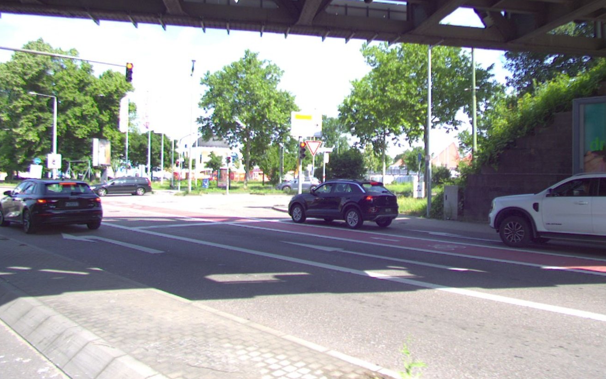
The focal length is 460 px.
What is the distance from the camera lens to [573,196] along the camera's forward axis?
32.9 feet

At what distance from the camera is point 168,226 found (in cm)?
1455

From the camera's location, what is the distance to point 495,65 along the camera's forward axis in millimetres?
27454

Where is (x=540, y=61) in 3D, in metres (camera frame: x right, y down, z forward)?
(13.06, -6.81, 23.98)

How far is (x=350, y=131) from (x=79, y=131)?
4487 centimetres

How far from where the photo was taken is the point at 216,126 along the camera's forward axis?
48757mm

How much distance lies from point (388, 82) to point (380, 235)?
1768 centimetres

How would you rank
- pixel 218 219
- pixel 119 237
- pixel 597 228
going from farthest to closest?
pixel 218 219
pixel 119 237
pixel 597 228

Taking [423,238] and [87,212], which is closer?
[423,238]

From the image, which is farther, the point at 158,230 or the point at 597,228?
the point at 158,230

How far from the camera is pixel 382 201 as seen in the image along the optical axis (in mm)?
14536

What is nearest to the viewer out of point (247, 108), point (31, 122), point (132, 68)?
point (132, 68)

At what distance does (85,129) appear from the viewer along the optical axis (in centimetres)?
7321

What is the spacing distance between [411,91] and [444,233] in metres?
15.3

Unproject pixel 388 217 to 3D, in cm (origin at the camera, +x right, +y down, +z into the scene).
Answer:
(277, 87, 1464)

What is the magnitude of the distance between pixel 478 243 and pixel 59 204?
35.0 feet

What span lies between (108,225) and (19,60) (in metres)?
70.6

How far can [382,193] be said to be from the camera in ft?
47.6

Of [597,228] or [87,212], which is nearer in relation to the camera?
[597,228]

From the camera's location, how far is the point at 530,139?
1501 cm

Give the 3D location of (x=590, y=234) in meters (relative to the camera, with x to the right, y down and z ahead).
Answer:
(6.40, 0.99, 9.82)

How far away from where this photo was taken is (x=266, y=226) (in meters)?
14.9

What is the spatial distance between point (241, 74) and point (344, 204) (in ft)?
109
